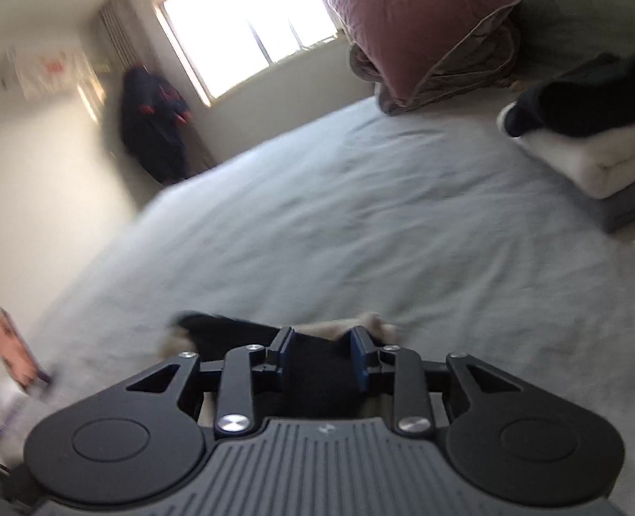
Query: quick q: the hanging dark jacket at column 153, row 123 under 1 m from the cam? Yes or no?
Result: no
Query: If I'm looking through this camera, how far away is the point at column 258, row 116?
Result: 2.39 m
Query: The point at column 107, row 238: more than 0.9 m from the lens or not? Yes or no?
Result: yes
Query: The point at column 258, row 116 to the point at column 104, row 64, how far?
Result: 1.66 m
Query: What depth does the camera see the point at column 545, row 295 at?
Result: 0.15 m
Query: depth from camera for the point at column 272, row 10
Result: 1.93 m
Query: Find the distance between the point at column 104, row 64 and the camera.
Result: 1.91 m
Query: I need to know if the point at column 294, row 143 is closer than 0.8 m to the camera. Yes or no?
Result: no
